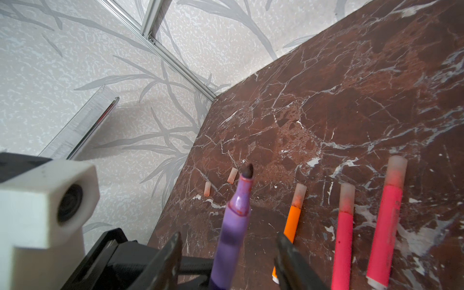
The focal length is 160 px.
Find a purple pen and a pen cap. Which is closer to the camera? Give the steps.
Purple pen: at (235, 220), depth ~ 9.1 cm
Pen cap: at (395, 174), depth ~ 18.3 cm
Compare the depths: 9.1 < 18.3
Closer: purple pen
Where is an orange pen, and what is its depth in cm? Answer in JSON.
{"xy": [300, 190], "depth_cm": 25.7}
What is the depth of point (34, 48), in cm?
51.4
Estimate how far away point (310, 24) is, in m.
0.469
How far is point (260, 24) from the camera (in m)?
0.521
